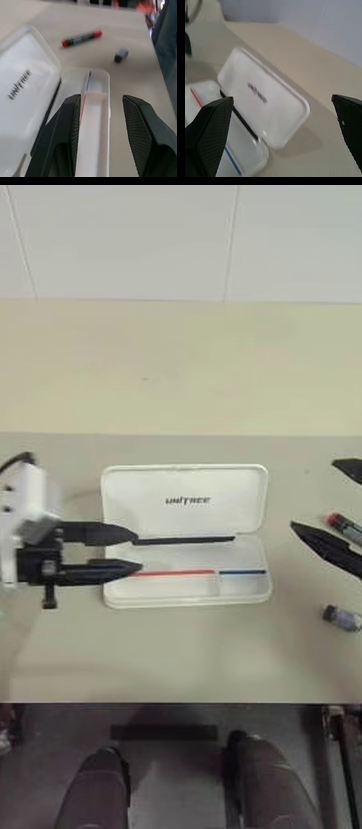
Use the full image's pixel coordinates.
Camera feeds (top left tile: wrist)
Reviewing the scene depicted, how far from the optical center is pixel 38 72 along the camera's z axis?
8.24 inches

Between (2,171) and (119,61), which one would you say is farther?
(119,61)

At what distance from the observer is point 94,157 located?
16.2cm

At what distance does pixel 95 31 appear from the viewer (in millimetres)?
425

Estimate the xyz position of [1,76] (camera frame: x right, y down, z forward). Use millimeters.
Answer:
(-90, -12, 152)

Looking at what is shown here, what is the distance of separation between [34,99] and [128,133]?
0.431ft

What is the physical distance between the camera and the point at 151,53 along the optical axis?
35.1 centimetres

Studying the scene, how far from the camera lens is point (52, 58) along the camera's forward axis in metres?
0.247

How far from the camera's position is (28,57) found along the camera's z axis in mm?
199

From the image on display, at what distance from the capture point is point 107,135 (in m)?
0.177

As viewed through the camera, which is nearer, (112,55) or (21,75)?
(21,75)

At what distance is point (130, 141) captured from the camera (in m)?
0.087

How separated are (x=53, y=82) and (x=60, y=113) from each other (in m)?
0.162

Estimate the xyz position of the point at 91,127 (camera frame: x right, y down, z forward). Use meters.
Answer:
(0.004, 0.050, 0.191)

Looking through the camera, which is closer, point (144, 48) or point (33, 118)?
point (33, 118)

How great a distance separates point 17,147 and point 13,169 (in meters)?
0.019

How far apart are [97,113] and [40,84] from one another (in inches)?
3.54
